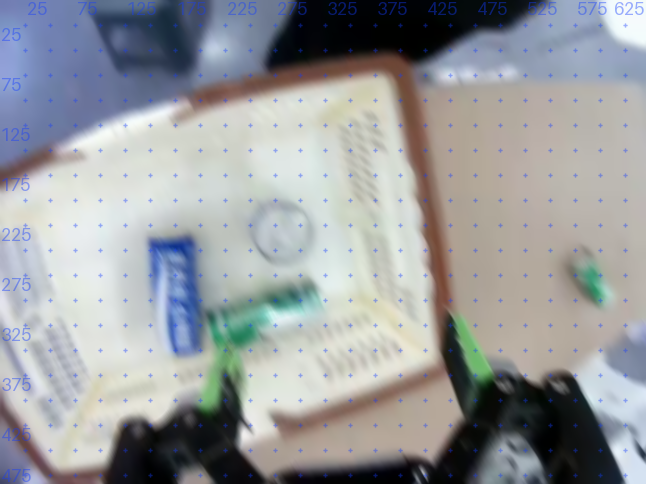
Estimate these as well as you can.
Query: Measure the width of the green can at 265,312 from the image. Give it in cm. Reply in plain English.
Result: That'd be about 4.6 cm.
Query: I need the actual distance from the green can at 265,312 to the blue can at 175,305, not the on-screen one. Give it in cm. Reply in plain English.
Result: Roughly 9.9 cm.
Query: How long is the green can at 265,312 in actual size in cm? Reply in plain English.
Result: Somewhere around 12.7 cm.
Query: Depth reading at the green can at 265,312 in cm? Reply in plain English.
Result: 39.5 cm, roughly.
